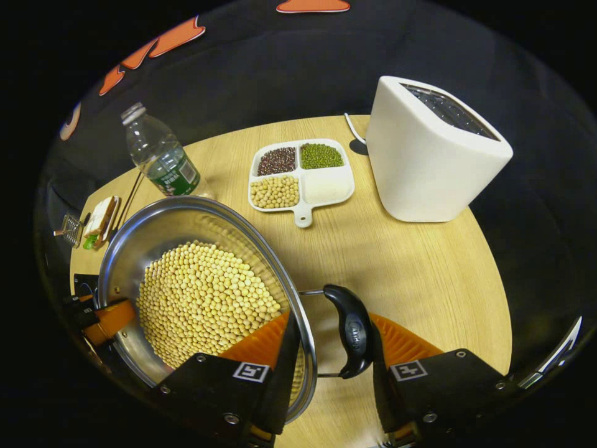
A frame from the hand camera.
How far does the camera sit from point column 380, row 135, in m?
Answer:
approx. 0.239 meters
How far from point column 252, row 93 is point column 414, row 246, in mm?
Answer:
approx. 475 millimeters
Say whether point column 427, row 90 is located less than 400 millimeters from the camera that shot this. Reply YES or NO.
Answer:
YES
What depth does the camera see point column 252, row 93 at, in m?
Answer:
approx. 0.359 meters
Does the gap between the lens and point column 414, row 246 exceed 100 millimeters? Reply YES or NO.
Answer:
YES
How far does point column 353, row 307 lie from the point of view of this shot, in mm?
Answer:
approx. 114 millimeters
